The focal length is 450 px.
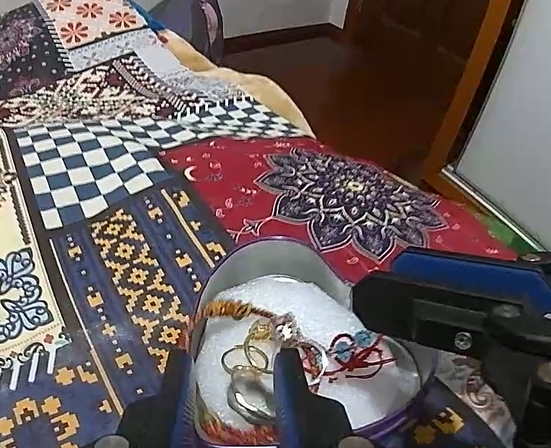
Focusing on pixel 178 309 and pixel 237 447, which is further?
pixel 178 309

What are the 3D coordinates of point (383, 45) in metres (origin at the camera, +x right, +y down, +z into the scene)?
(0.509, -0.827, 1.899)

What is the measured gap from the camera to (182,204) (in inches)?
9.70

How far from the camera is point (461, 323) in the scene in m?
0.100

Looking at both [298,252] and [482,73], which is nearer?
[298,252]

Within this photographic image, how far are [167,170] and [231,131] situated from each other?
0.368ft

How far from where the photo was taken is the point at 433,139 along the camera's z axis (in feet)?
5.195

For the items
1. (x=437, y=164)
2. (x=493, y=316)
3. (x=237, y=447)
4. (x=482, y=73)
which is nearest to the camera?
(x=493, y=316)

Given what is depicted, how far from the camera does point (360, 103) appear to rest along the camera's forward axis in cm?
168.6

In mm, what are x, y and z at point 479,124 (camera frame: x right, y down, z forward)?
(558, -274, 1100)

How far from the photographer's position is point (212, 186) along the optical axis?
0.857 feet

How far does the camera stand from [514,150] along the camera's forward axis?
104.4 centimetres

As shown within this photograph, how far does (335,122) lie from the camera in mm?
1555

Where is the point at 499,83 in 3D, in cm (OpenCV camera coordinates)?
(58.2, -36.7, 100.5)

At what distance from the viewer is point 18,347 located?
17.7 centimetres

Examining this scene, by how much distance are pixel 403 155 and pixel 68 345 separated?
142.5 cm

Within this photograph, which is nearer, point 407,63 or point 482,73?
point 482,73

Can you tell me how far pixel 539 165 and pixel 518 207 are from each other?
0.460ft

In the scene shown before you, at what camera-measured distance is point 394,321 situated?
4.78 inches

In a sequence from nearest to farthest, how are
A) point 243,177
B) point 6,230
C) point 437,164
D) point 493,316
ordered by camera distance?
1. point 493,316
2. point 6,230
3. point 243,177
4. point 437,164

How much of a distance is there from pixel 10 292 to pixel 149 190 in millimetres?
99

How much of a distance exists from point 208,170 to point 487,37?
38.25 inches

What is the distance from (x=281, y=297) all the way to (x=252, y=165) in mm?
116
